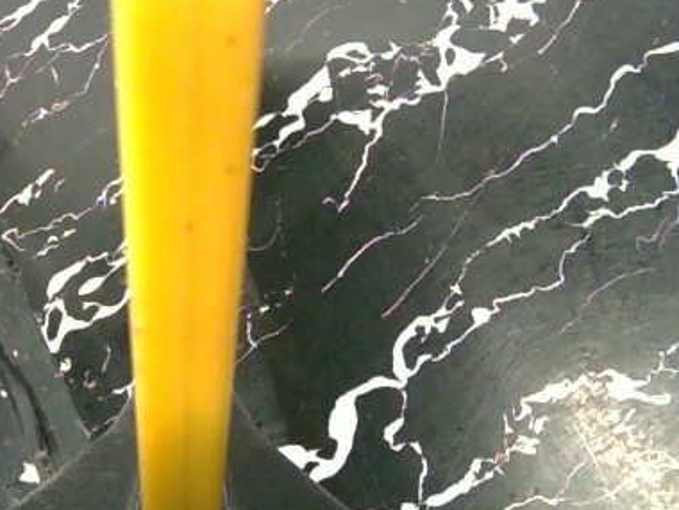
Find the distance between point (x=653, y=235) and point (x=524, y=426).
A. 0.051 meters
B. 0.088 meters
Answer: B. 0.088 meters
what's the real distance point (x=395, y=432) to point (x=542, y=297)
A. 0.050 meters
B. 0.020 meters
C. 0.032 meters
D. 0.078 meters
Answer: D. 0.078 meters
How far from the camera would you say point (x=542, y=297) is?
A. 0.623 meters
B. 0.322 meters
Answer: B. 0.322 meters
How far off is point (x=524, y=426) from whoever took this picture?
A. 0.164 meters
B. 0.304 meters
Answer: B. 0.304 meters
